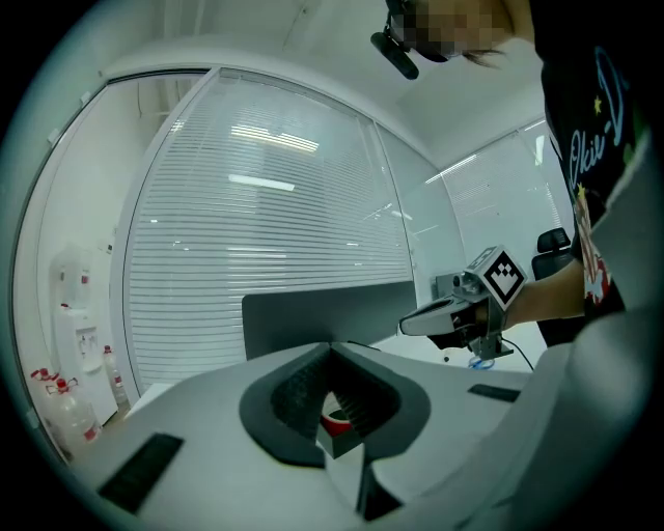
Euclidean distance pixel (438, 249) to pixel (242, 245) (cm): 128.6
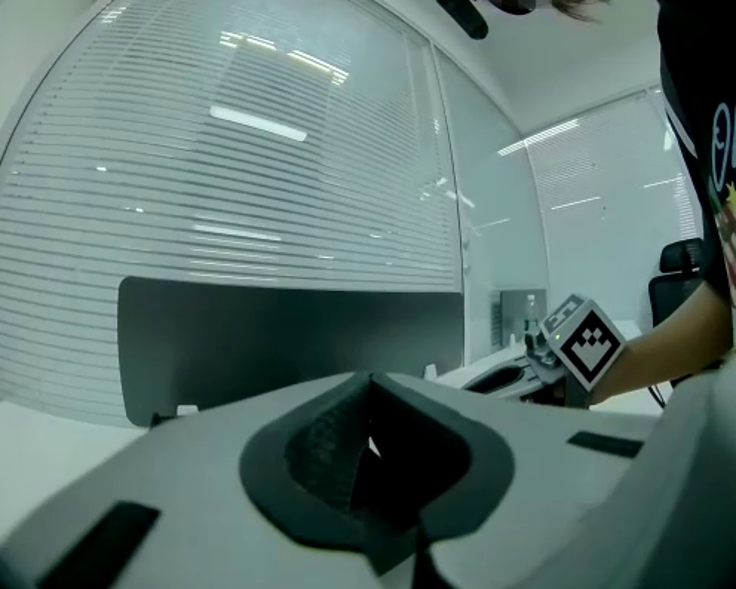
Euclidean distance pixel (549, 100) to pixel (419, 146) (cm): 176.5
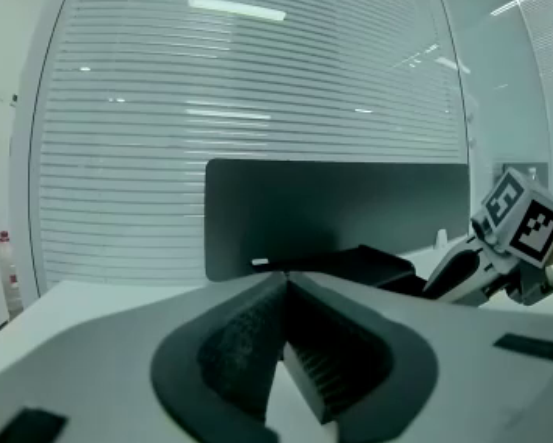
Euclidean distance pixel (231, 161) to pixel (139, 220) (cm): 21.4
